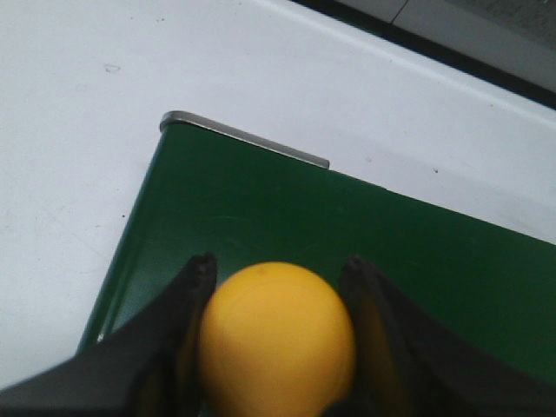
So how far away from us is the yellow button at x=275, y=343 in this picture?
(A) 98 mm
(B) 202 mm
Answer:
(A) 98 mm
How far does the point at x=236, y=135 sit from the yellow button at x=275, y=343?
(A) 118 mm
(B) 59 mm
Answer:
(A) 118 mm
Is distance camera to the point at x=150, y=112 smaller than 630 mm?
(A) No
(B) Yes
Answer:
(B) Yes
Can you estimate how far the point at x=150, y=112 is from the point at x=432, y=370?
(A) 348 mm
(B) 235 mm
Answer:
(B) 235 mm
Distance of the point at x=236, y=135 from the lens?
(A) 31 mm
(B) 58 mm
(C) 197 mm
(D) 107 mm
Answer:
(C) 197 mm
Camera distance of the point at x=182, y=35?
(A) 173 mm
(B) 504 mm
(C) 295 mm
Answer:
(C) 295 mm
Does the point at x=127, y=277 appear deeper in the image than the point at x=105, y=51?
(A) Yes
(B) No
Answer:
(B) No
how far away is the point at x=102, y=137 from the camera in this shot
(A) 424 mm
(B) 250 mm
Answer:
(B) 250 mm
